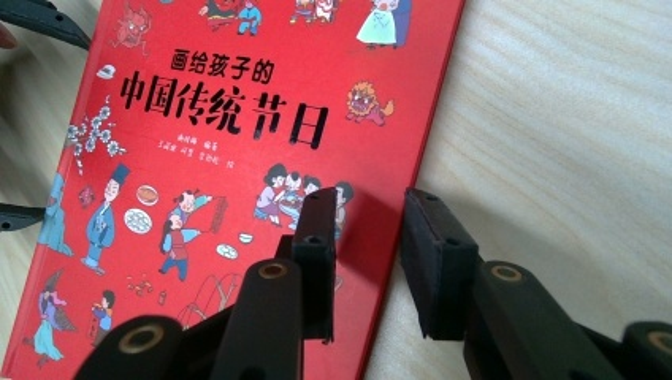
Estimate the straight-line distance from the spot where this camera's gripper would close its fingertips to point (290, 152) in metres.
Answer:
0.030

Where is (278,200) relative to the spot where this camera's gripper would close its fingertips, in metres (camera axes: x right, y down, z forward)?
(-0.028, -0.003, 0.001)

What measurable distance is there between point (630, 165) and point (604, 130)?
0.012m

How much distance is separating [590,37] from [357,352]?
11.5 cm

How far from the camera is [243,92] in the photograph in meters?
0.127

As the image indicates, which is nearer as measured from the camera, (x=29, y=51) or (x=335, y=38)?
(x=335, y=38)

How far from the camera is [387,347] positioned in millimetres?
107

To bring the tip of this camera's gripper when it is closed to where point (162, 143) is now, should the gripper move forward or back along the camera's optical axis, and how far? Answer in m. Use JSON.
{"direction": "forward", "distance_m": 0.034}

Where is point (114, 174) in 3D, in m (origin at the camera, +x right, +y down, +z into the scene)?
(-0.103, -0.007, 0.160)

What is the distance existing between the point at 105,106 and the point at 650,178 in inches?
8.46

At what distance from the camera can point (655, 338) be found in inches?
2.00

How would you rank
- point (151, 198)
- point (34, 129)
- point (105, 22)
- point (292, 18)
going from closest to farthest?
1. point (292, 18)
2. point (151, 198)
3. point (105, 22)
4. point (34, 129)

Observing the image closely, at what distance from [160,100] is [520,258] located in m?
0.153

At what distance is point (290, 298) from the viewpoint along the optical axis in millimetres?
60

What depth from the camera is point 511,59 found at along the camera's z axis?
109 mm

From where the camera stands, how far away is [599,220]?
0.318 ft

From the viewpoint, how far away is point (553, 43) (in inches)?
4.14

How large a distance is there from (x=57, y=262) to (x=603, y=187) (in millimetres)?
229

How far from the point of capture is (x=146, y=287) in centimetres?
14.0

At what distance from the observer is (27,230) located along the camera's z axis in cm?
19.7

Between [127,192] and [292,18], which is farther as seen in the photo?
[127,192]

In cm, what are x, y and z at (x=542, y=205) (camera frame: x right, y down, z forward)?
(6.2, 0.5, 10.3)

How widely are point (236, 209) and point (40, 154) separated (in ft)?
0.528

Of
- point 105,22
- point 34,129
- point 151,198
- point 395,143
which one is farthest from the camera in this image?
point 34,129

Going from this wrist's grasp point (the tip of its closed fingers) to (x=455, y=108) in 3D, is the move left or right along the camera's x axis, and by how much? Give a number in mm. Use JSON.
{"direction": "right", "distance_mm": 31}

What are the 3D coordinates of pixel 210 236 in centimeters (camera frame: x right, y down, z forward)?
(-4.6, 1.7, 12.6)

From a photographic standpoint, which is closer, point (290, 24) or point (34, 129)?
point (290, 24)
